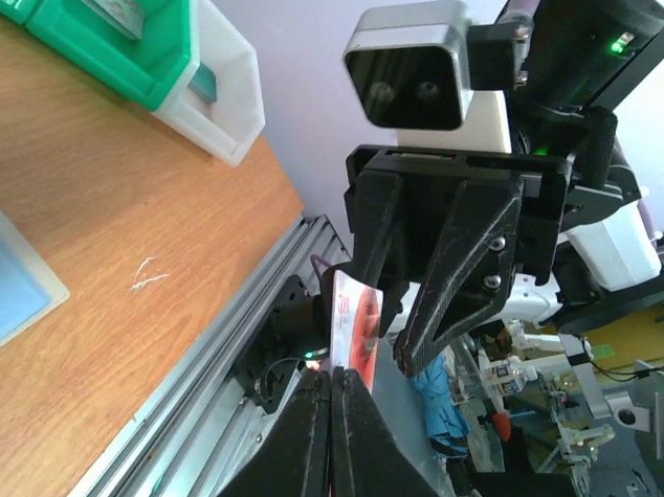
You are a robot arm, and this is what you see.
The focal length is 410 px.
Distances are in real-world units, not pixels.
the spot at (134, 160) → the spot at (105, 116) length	47 mm
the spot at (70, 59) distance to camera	359 mm
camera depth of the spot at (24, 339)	260 mm
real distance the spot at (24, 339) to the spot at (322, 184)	537 mm
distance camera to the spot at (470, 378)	992 mm
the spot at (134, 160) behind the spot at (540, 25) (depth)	204 mm
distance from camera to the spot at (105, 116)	386 mm
